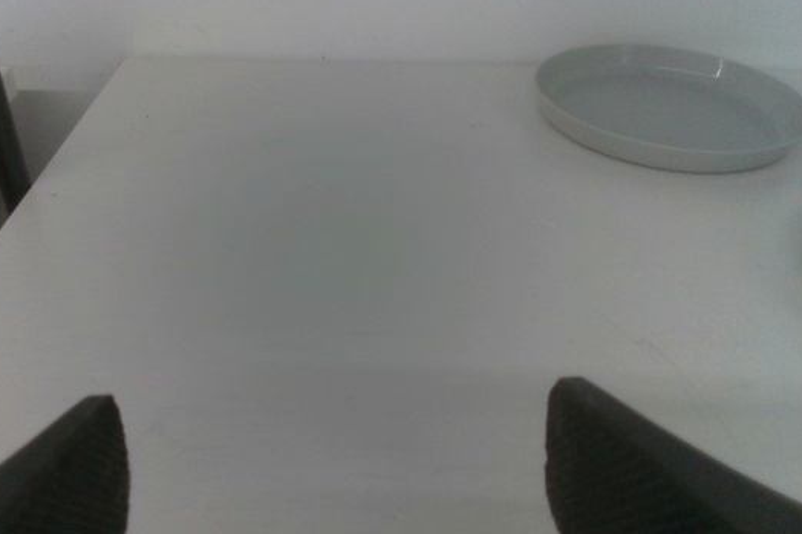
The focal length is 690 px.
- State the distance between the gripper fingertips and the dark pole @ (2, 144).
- Something like 36.6 centimeters.
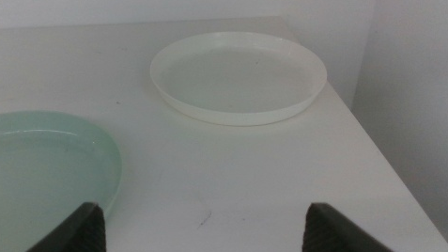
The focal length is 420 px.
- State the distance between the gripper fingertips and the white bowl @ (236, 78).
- Something like 37.6 centimeters.
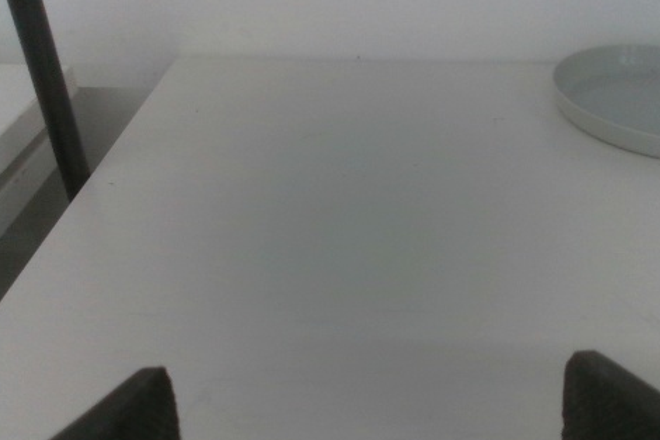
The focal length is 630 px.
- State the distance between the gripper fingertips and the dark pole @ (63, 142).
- Something like 36.8 centimeters.
